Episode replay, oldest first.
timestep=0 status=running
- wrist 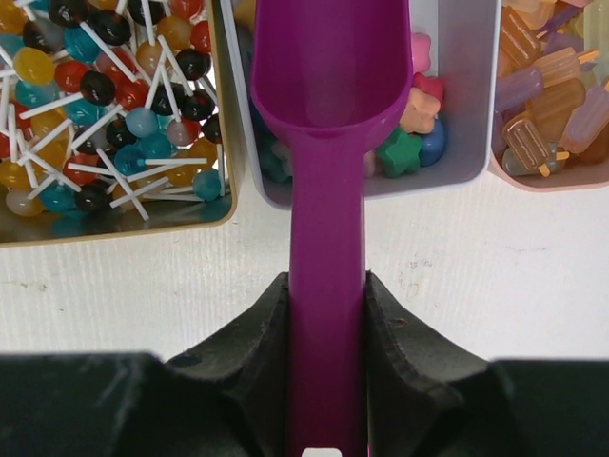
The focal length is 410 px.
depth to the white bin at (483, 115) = 16 centimeters.
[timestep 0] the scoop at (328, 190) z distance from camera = 12 centimeters.
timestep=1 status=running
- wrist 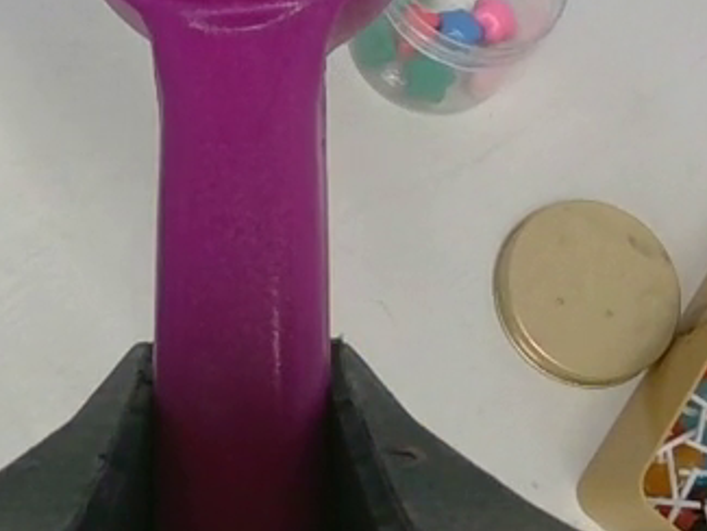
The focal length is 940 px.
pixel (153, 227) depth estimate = 40 centimeters.
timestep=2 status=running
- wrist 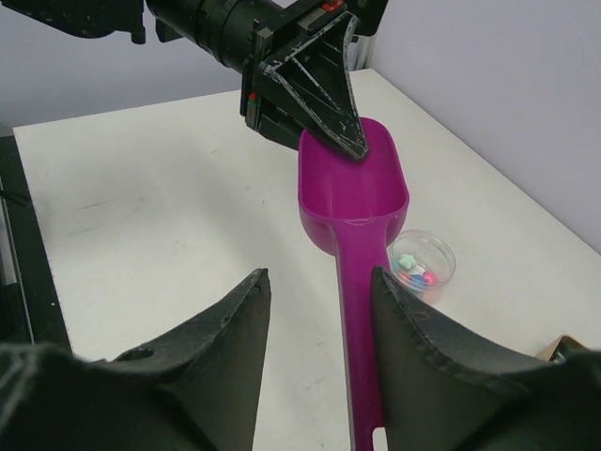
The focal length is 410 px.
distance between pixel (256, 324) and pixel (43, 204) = 53 centimeters.
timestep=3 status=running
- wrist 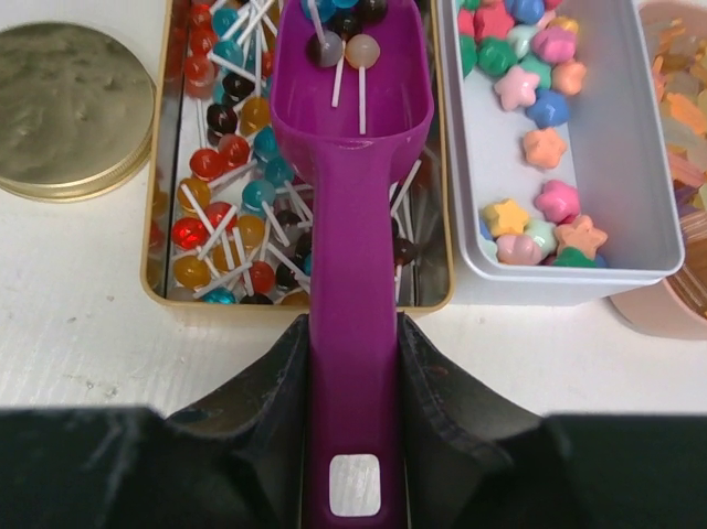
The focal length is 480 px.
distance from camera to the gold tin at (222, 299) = 20 centimeters.
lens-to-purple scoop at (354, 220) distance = 13 centimeters.
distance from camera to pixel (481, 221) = 24 centimeters.
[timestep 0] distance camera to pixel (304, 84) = 15 centimeters.
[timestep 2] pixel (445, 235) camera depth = 59 centimeters.
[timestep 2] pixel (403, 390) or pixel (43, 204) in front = Pixel (403, 390).
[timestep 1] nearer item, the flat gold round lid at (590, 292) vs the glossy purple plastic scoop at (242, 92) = The glossy purple plastic scoop.
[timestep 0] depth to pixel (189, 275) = 24 centimeters.
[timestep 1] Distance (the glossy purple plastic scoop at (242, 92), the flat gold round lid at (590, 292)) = 33 centimeters.
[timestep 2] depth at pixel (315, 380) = 43 centimeters.
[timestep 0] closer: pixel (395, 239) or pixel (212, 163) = Pixel (212, 163).
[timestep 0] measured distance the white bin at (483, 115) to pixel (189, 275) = 17 centimeters.
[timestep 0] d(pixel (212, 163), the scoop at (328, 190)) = 10 centimeters.
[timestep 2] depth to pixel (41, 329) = 44 centimeters.
